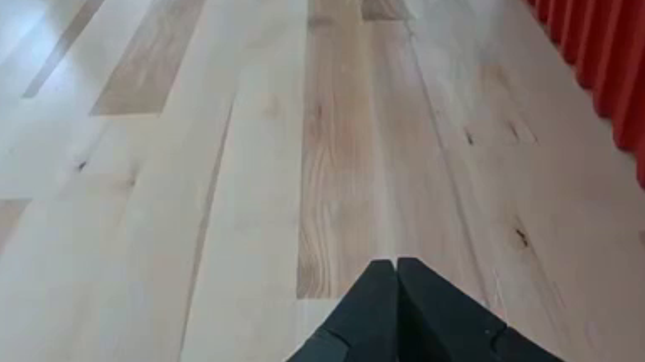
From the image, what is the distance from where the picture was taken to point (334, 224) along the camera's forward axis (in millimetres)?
259

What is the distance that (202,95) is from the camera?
353mm

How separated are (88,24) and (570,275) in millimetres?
395

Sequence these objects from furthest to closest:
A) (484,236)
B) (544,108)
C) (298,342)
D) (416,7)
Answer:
(416,7), (544,108), (484,236), (298,342)

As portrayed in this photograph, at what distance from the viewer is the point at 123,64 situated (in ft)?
1.27

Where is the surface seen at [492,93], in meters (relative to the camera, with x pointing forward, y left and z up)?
(0.338, -0.106, 0.055)

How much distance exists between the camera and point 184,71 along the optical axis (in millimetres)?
376

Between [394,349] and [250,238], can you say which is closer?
[394,349]

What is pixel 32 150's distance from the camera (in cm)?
31.6

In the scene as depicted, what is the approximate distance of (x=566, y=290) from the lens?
0.22 meters

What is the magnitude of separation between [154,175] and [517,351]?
25.4cm

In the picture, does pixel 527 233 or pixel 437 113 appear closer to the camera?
pixel 527 233

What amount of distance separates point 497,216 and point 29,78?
321 millimetres

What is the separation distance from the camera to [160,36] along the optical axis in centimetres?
41.8

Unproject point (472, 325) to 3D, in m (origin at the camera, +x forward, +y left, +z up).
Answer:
(0.073, -0.020, -0.020)

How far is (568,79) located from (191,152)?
239 millimetres

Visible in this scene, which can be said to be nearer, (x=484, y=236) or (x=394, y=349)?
(x=394, y=349)

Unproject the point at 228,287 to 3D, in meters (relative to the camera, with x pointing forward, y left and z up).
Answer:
(0.234, 0.040, -0.045)

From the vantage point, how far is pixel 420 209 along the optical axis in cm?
26.3

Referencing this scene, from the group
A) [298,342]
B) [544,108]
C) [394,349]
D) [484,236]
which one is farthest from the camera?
[544,108]

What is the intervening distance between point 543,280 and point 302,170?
130 millimetres

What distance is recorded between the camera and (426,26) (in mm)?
410
